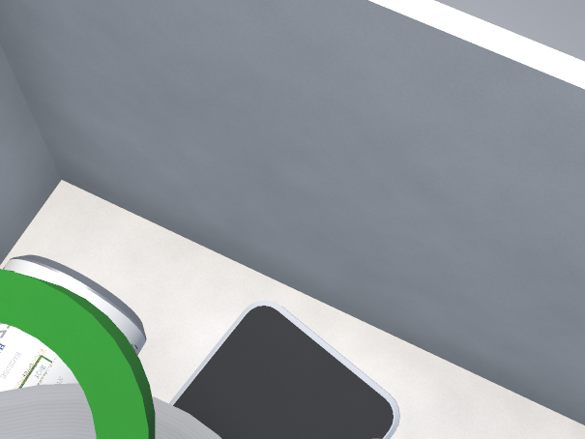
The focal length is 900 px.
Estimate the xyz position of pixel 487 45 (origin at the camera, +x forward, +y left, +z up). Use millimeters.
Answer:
(224, -49, 43)

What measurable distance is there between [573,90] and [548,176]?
0.132 ft

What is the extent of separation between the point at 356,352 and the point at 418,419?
0.041m

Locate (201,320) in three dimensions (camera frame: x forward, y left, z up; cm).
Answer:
(42.0, 4.2, -4.7)

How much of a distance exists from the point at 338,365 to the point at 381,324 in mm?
98

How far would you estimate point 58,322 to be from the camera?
25.9cm

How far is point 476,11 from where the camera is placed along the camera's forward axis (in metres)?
0.506

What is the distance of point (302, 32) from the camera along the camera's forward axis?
0.254m

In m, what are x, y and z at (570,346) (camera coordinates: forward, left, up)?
(0.340, -0.106, -0.048)

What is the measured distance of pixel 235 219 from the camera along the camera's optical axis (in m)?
0.391

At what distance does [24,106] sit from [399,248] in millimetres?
173

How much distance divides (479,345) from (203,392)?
125 mm

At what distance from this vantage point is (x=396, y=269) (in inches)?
14.00

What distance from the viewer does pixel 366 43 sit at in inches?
9.63

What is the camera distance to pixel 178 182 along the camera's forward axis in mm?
386

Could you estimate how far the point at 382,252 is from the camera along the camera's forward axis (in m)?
0.349

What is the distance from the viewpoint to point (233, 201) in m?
0.376
